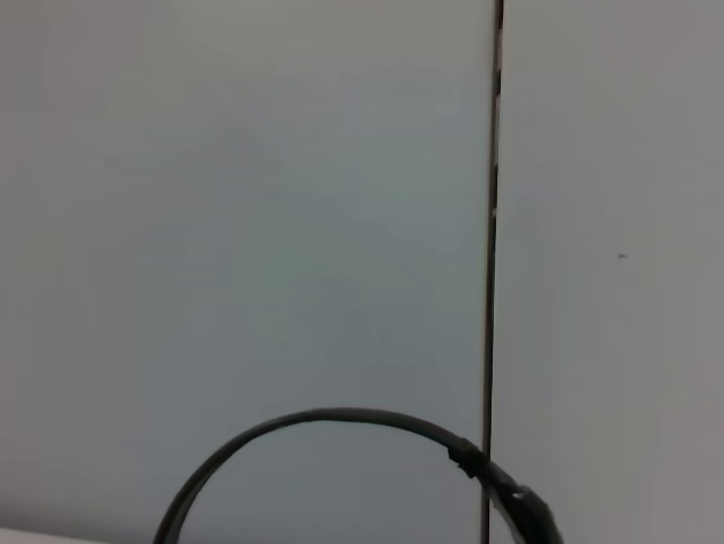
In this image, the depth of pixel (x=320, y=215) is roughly 0.462 m.
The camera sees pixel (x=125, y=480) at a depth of 0.502 m.
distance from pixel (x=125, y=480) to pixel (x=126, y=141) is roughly 0.241 m
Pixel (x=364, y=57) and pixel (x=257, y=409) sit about 0.243 m from each other.
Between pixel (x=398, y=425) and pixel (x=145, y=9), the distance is 0.338 m.
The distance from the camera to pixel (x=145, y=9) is 0.501 m.
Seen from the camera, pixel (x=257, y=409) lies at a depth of 0.472 m.
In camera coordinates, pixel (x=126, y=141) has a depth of 0.505 m.
